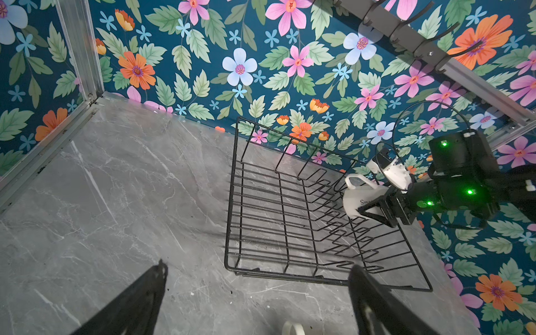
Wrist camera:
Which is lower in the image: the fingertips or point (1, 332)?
Point (1, 332)

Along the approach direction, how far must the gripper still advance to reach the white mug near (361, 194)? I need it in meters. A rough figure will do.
0.31 m

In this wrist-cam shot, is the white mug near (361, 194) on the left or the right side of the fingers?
Right

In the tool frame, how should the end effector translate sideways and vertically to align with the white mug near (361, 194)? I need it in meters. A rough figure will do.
0.26 m right / 0.17 m down

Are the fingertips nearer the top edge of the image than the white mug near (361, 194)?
No

